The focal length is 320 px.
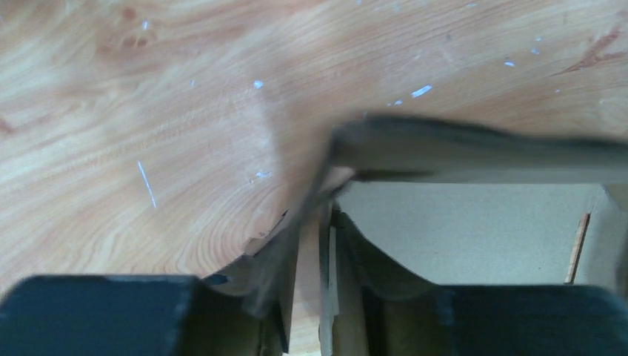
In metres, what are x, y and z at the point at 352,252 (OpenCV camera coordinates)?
(0.010, 0.022, 0.098)

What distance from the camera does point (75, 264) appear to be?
0.163 meters

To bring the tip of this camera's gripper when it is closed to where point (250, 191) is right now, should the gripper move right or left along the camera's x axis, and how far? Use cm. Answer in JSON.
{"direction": "left", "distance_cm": 3.1}

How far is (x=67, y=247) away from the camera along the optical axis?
0.524 feet

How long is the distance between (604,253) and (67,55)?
266mm

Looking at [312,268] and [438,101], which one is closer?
[438,101]

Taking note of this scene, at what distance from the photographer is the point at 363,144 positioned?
0.473 feet

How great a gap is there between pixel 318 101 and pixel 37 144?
13.0 cm

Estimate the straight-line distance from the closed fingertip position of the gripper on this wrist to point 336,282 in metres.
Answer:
0.039

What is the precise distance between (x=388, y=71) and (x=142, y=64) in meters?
0.105

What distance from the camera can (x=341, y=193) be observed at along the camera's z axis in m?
0.152

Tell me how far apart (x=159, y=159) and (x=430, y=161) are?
124 mm

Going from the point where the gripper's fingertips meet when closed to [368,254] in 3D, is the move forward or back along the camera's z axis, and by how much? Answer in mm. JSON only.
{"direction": "back", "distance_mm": 54}

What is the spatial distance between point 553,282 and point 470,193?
0.228 ft

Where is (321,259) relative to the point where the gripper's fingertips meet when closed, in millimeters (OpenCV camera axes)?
(2, 22, 11)

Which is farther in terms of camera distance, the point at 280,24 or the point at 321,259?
the point at 321,259

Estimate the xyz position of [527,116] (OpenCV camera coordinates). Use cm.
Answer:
(9.2, -2.9, 14.1)

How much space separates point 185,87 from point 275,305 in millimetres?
102

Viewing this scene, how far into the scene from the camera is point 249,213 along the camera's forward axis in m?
0.154

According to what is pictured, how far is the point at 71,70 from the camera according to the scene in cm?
13.5

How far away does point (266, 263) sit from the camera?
8.7 centimetres

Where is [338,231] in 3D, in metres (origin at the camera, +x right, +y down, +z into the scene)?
(0.009, 0.024, 0.151)

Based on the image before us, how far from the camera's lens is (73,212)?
0.506 feet

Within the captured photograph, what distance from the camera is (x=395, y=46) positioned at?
5.23 inches
